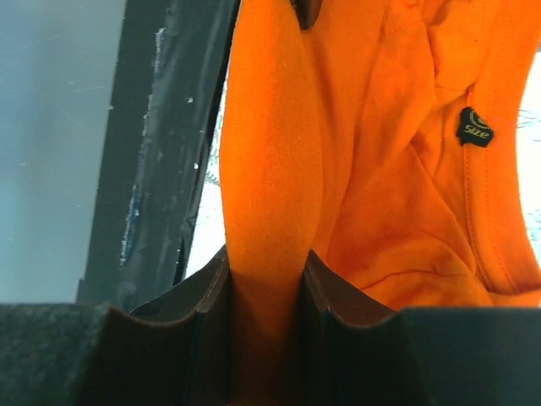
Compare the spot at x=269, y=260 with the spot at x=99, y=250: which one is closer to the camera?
The spot at x=269, y=260.

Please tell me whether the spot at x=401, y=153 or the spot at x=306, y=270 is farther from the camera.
The spot at x=401, y=153.

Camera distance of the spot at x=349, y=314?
7.1 centimeters.

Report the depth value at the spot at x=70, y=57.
33.8 centimeters.

